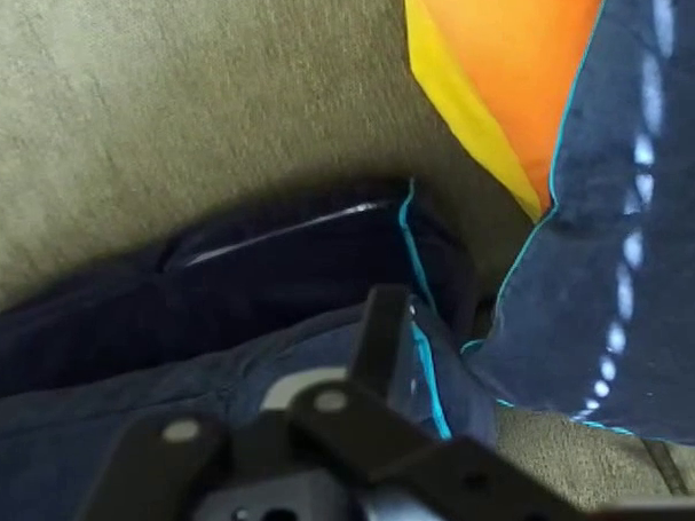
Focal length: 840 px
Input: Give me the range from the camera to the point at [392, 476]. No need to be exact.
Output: roughly 4in
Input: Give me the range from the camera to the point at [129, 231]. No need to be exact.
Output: roughly 30in
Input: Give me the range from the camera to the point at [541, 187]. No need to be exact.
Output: roughly 23in
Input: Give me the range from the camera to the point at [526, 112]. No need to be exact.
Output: roughly 22in
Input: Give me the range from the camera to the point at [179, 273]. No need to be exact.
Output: roughly 28in
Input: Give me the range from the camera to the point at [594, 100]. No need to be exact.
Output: roughly 17in
